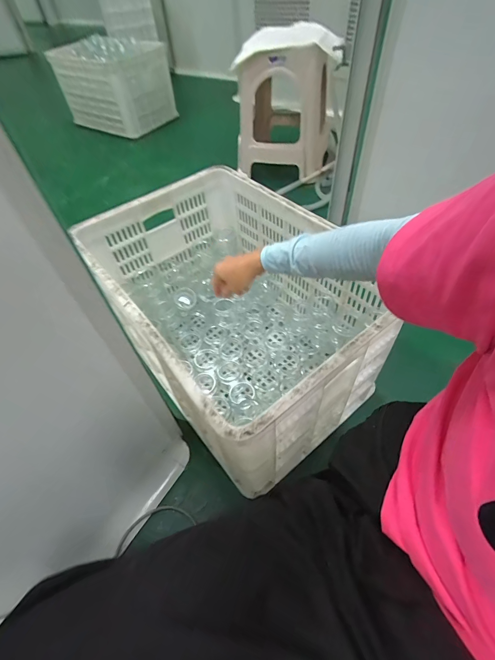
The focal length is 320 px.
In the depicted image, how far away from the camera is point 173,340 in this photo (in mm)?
885

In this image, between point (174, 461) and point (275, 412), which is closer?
point (275, 412)

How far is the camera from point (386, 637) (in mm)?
261

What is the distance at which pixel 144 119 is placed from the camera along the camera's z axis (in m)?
1.768

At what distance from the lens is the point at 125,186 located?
148.8 centimetres

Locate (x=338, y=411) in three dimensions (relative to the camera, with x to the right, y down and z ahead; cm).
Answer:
(18.7, 16.8, 66.1)

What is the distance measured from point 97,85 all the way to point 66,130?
0.416 metres

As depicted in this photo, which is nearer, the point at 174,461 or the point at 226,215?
the point at 174,461

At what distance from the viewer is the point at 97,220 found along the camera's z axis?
27.44 inches

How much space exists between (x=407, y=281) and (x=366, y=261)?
143 millimetres

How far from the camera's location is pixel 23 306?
0.587 metres

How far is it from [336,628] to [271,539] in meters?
0.089

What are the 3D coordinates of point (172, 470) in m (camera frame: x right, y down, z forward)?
(-0.164, 0.307, 0.703)

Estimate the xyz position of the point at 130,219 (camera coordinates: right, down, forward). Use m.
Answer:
(-0.271, -0.255, 0.743)

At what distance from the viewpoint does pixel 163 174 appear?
1.591m

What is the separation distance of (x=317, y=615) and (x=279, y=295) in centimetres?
72.7

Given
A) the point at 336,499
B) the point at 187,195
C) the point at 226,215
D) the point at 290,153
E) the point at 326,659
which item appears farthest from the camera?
the point at 290,153

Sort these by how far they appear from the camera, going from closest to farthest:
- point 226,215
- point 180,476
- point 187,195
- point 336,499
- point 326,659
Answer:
1. point 326,659
2. point 336,499
3. point 180,476
4. point 187,195
5. point 226,215

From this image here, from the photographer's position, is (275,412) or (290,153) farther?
(290,153)

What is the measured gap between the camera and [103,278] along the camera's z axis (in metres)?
0.581

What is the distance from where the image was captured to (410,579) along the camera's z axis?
0.269 meters

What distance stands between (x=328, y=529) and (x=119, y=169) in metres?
1.640

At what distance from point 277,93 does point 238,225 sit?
1424 millimetres
